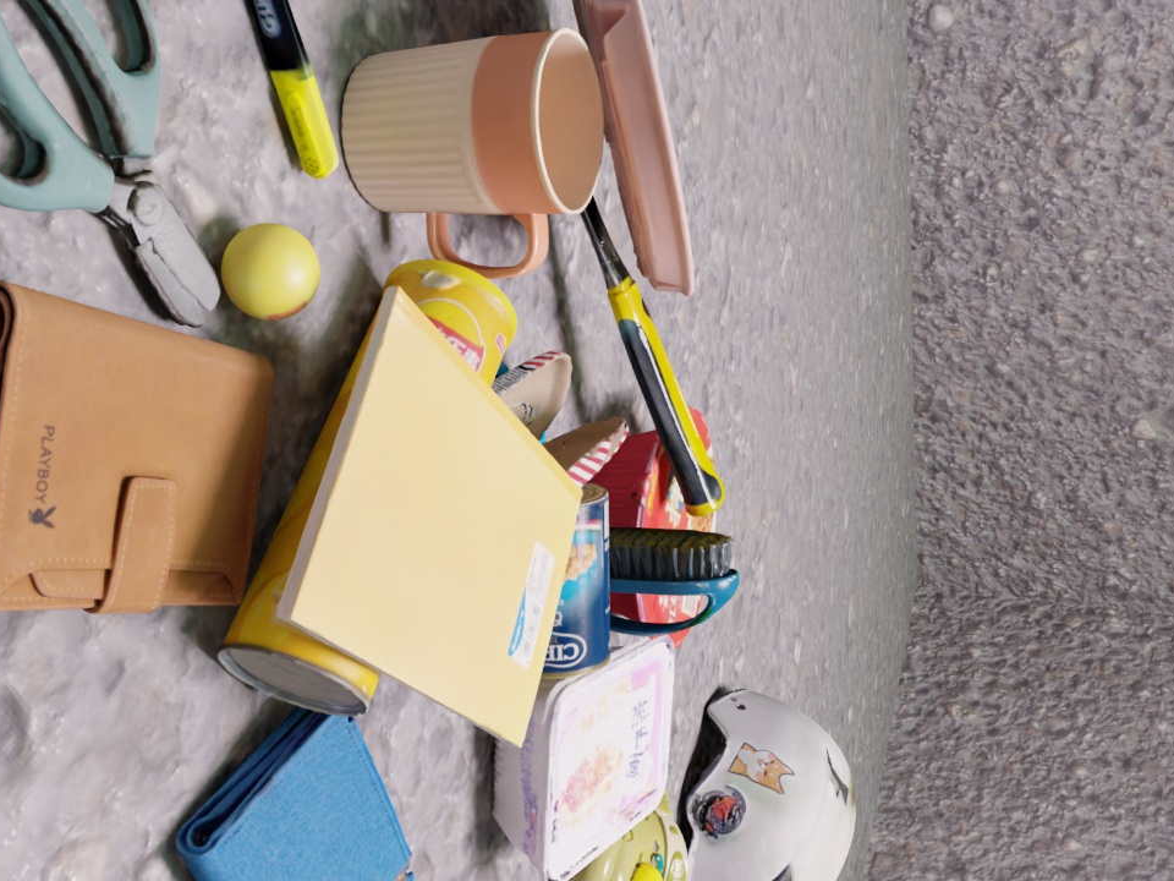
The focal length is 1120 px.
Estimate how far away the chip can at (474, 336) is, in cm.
52.6
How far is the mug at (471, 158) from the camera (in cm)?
55.2
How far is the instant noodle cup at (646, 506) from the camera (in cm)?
88.8
